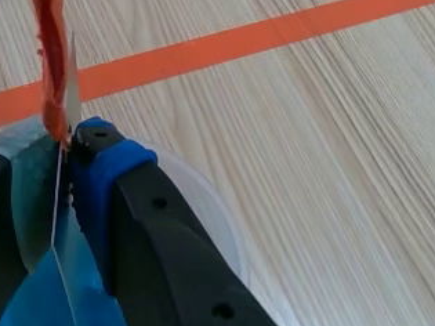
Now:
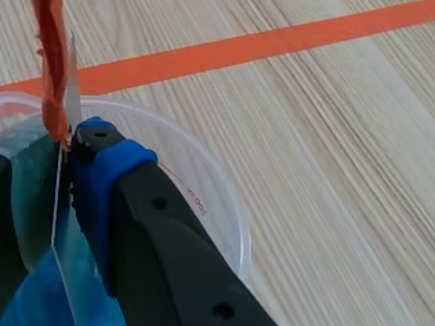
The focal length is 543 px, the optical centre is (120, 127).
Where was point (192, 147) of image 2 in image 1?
[208, 145]
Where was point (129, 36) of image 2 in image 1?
[145, 27]
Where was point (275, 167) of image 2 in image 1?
[292, 164]
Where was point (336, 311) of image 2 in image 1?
[346, 311]
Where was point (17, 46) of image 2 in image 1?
[33, 43]
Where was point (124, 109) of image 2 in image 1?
[141, 107]
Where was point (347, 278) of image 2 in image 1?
[359, 278]
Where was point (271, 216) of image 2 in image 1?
[286, 215]
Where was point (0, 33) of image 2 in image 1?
[16, 30]
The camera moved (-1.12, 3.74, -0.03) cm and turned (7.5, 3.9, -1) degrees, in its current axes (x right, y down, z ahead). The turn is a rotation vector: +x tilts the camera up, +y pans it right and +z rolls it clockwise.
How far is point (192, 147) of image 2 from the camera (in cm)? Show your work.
In image 1: (208, 145)
Lens distortion: small
Corrected for the turn = (208, 145) rotated by (-7.5, -3.9, 1) degrees = (170, 218)
Disparity in y = 218 - 147 = 71 px
Pixels from centre = 218 - 127 = 91 px
Depth = (focal length * move down - pixels from centre * move ahead) / disparity = (543 * 3.74 - 91 * (-0.03)) / 71 = (2030.82 - (-2.73)) / 71 = 2033.55 / 71 = 28.6 cm
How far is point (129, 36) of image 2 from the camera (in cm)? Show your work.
In image 1: (145, 27)
Lens distortion: small
Corrected for the turn = (145, 27) rotated by (-7.5, -3.9, 1) degrees = (109, 99)
Disparity in y = 99 - 36 = 63 px
Pixels from centre = 99 - 127 = -28 px
Depth = (focal length * move down - pixels from centre * move ahead) / disparity = (543 * 3.74 - (-28) * (-0.03)) / 63 = (2030.82 - 0.84) / 63 = 2029.98 / 63 = 32.2 cm
